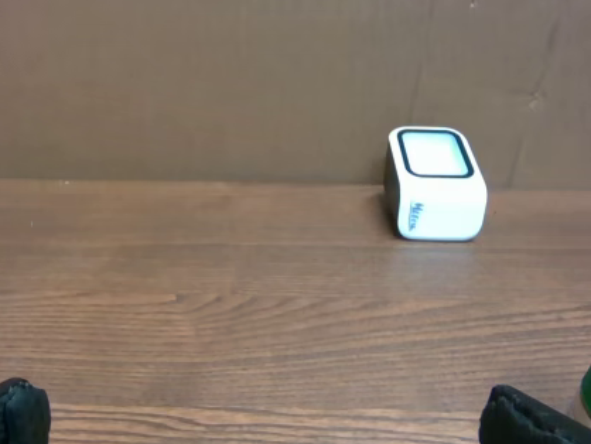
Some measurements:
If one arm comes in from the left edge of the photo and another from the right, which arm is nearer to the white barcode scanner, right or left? right
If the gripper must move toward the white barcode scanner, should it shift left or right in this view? right
